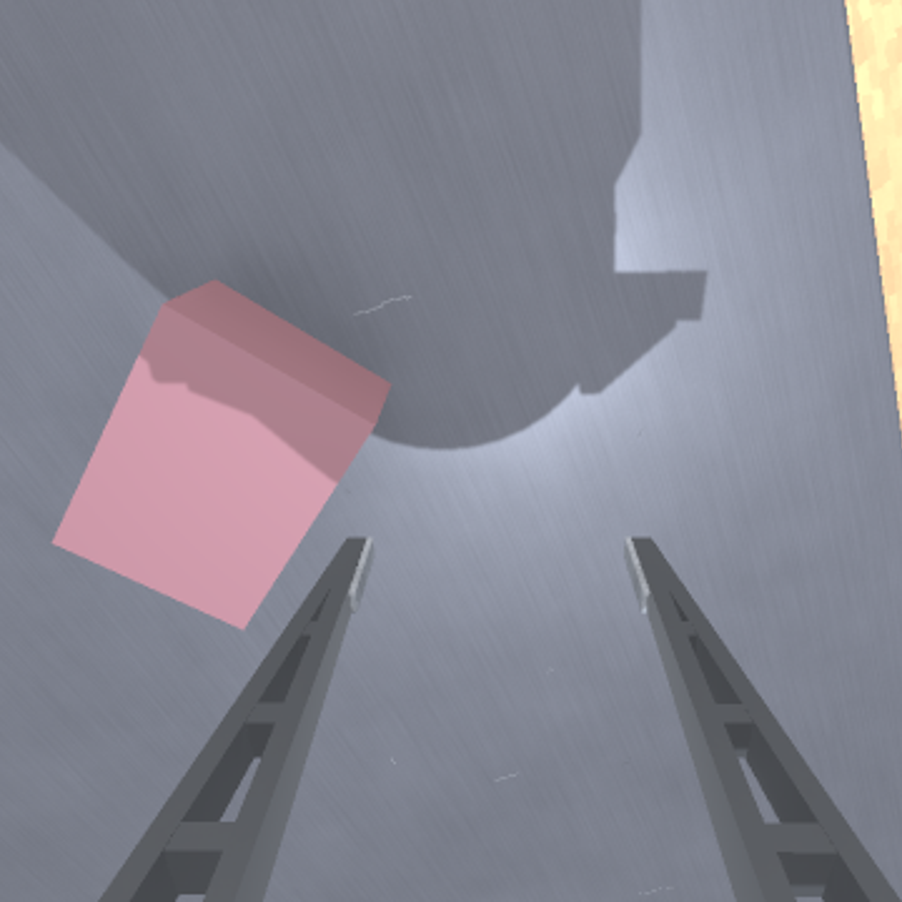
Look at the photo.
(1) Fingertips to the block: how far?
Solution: Approximately 8 centimetres.
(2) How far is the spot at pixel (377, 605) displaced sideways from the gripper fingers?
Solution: Roughly 4 centimetres left.
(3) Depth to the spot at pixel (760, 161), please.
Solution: That's 15 centimetres.
